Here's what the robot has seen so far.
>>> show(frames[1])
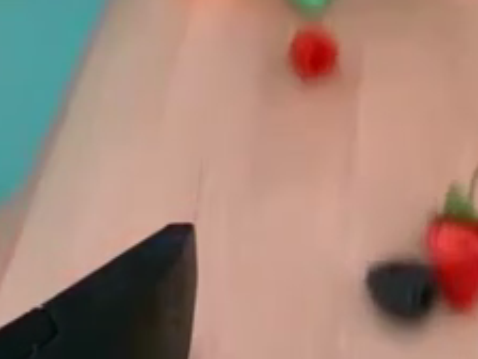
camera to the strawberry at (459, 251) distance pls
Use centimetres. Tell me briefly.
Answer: The strawberry at (459, 251) sits 25.5 cm from the camera.
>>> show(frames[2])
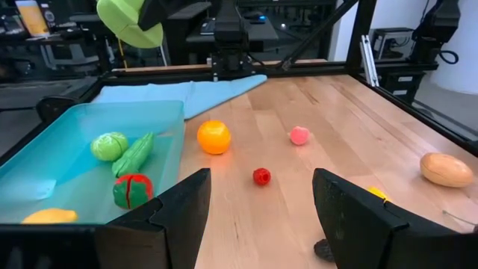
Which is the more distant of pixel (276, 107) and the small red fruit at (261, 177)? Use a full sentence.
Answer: Comparing how far pixel (276, 107) and the small red fruit at (261, 177) are from the camera, the farther is pixel (276, 107).
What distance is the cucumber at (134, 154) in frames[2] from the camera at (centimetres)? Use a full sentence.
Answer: The cucumber at (134, 154) in frames[2] has a depth from the camera of 35.0 cm.
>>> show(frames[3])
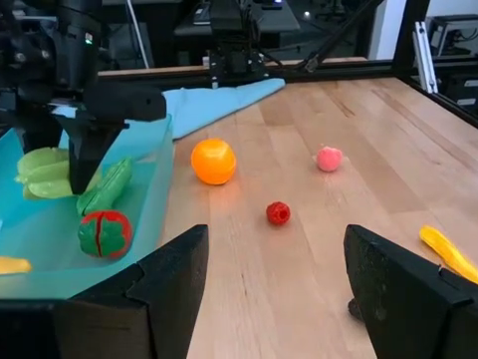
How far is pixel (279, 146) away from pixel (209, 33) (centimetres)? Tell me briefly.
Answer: The distance separating pixel (279, 146) and pixel (209, 33) is roughly 58.6 cm.
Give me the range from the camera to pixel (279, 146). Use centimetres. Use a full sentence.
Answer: The estimated depth of pixel (279, 146) from the camera is 47.1 cm.
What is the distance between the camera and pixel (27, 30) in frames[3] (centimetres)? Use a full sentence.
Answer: Pixel (27, 30) in frames[3] lies at roughly 27.3 cm from the camera.
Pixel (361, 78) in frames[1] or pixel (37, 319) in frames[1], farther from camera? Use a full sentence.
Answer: When pixel (361, 78) in frames[1] and pixel (37, 319) in frames[1] are compared by camera distance, the farther is pixel (361, 78) in frames[1].
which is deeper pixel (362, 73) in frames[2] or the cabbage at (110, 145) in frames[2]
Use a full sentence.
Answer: Between pixel (362, 73) in frames[2] and the cabbage at (110, 145) in frames[2], the one lying at greater depth is pixel (362, 73) in frames[2].
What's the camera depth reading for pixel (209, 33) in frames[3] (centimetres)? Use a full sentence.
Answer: The range from the camera to pixel (209, 33) in frames[3] is 91.0 cm.
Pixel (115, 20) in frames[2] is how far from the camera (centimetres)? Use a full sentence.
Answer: From the lens, pixel (115, 20) in frames[2] is about 24.7 cm away.
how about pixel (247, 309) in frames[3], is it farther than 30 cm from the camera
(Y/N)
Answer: N
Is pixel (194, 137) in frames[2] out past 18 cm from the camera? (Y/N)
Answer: Y
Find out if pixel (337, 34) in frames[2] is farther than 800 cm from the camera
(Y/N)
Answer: N
